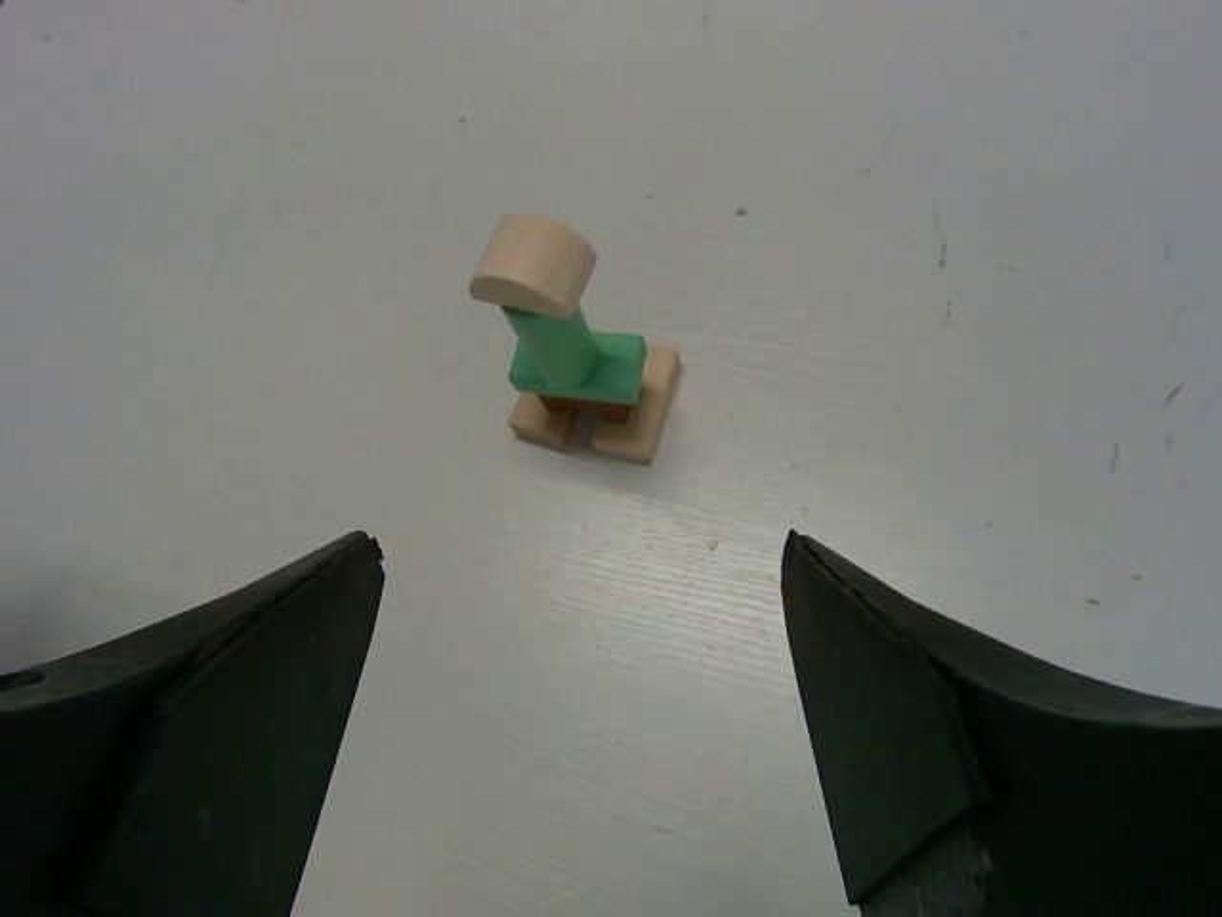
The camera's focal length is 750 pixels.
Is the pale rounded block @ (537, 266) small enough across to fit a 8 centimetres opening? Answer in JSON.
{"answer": true}
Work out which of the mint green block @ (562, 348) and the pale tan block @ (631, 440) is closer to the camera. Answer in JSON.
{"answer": "mint green block"}
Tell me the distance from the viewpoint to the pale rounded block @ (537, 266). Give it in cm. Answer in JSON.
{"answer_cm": 27.0}
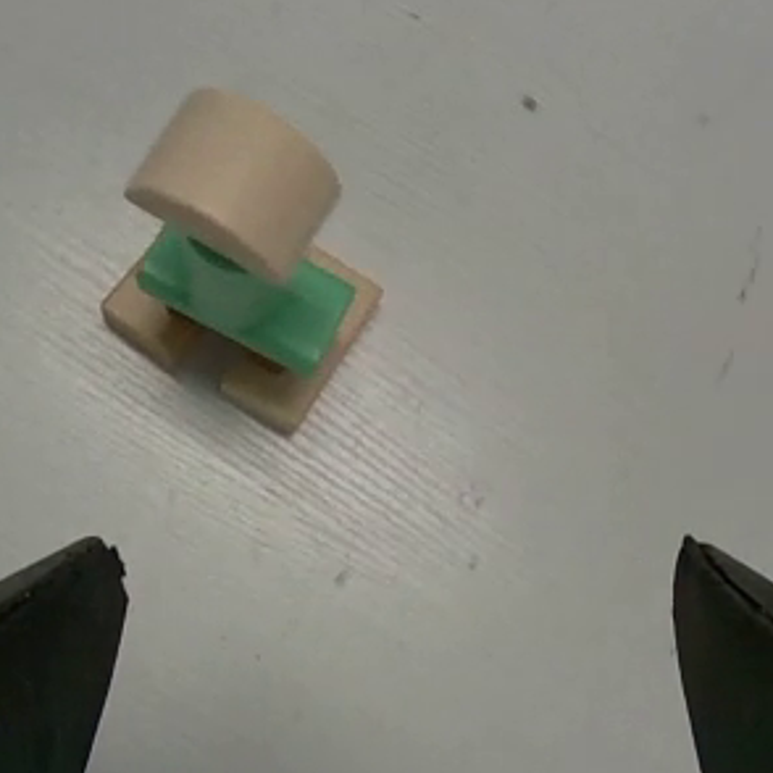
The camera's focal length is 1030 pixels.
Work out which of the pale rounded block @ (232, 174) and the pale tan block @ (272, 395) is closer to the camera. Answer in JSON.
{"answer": "pale rounded block"}
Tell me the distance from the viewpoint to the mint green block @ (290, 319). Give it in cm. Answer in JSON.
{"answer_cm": 30.9}
